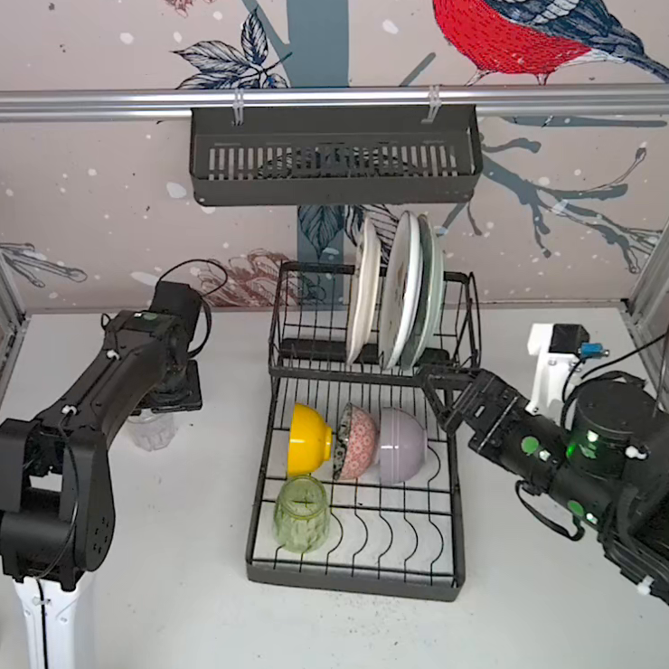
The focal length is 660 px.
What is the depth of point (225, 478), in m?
1.01
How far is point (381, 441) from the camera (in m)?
0.92
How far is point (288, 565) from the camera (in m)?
0.90
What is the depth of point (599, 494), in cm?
52.7
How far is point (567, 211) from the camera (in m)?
1.13
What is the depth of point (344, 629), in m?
0.86
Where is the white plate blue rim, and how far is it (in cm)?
(404, 296), 74.6 cm
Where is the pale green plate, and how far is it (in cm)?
(432, 261), 75.4 cm
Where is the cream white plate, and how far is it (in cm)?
(364, 290), 75.8 cm
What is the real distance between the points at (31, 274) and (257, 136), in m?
0.53
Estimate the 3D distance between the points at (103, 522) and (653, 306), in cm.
110.6
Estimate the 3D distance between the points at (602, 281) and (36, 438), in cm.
103.8
